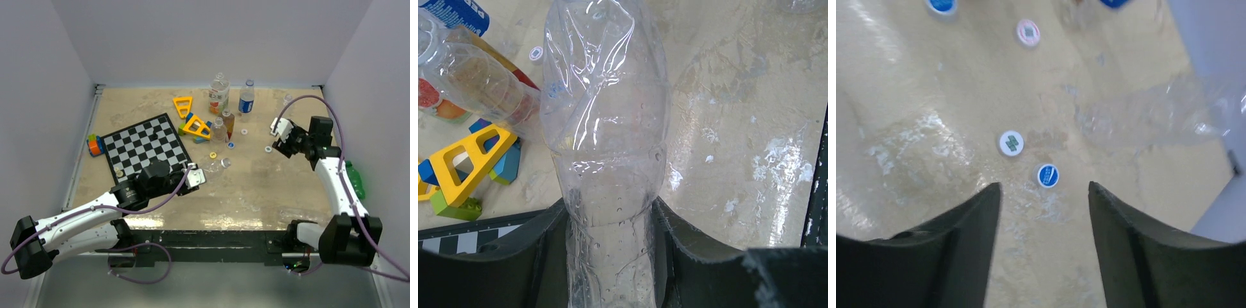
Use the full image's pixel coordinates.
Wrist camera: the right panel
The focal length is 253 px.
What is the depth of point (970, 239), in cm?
9.5
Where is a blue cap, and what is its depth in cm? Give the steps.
Pixel: (1047, 175)
Edges: (1047, 164), (1047, 188)
Span in the image = 188 - 164 = 24 px
Physical span ≈ 2.9 cm
Depth = focal length · physical span / span in the image = 253 · 2.9 / 24 = 30.6 cm
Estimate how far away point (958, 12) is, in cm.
27.0
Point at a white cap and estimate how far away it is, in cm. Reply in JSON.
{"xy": [1011, 142], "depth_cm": 28.7}
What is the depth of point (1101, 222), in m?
0.12
